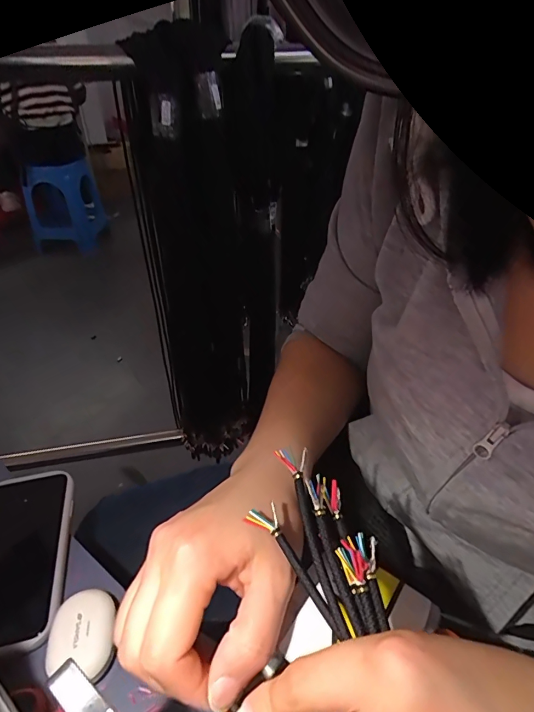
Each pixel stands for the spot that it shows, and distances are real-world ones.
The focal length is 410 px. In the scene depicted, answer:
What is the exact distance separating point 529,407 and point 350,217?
157mm

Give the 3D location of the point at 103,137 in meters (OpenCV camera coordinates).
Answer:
(-0.895, -1.196, 2.273)

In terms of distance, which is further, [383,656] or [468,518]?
[468,518]

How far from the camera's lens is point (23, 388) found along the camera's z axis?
178.2 cm

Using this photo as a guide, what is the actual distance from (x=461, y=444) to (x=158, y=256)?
23.54 inches

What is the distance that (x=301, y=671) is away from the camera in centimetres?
15.1

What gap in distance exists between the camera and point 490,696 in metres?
0.13

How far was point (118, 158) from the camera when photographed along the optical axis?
2385 millimetres

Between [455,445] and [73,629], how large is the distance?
11.33 inches

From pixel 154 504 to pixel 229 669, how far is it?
359 millimetres

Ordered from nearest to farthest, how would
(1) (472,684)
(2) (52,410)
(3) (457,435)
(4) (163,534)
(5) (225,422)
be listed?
(1) (472,684) → (4) (163,534) → (3) (457,435) → (5) (225,422) → (2) (52,410)

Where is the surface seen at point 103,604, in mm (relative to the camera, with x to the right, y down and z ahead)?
(-122, 186, 310)

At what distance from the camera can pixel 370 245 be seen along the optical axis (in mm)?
265

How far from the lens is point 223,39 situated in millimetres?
486

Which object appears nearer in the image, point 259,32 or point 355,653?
point 355,653

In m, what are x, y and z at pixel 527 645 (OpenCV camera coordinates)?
(0.171, 0.190, 0.272)

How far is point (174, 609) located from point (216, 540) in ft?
0.10

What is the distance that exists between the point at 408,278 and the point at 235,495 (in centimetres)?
15.4

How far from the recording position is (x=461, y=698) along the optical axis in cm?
12.3

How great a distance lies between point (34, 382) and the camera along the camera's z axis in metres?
1.83

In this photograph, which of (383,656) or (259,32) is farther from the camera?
(259,32)

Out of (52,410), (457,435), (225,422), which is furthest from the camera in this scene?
(52,410)

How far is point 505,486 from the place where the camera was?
8.01 inches
